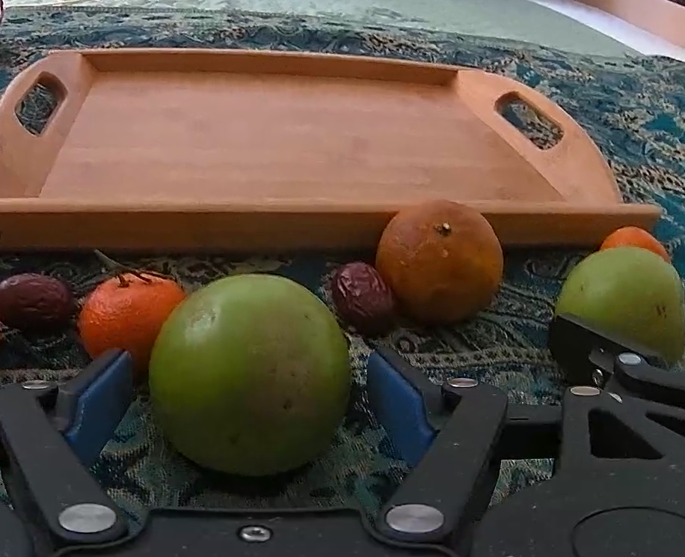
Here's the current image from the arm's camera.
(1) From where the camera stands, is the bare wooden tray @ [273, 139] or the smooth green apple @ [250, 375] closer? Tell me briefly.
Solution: Pretty sure it's the smooth green apple.
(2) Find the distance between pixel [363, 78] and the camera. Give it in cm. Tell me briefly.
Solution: It's roughly 45.1cm from the lens.
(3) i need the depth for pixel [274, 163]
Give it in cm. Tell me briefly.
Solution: Its depth is about 30.6cm.
